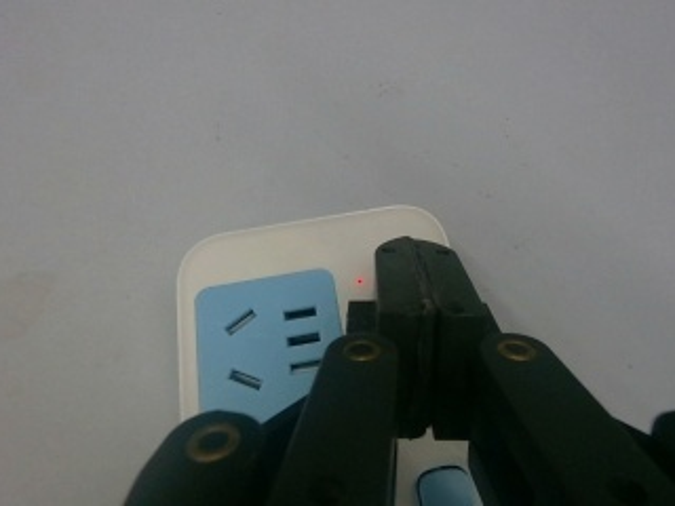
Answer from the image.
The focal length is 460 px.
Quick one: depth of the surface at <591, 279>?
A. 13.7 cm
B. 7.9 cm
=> A. 13.7 cm
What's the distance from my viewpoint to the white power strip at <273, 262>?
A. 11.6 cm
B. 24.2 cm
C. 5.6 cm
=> A. 11.6 cm
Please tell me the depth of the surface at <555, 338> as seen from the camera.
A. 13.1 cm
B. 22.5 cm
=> A. 13.1 cm
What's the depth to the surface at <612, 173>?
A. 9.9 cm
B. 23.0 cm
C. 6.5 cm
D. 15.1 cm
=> D. 15.1 cm
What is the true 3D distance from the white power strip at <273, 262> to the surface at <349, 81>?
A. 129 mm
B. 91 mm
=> B. 91 mm
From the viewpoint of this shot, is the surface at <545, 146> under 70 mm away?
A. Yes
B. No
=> B. No
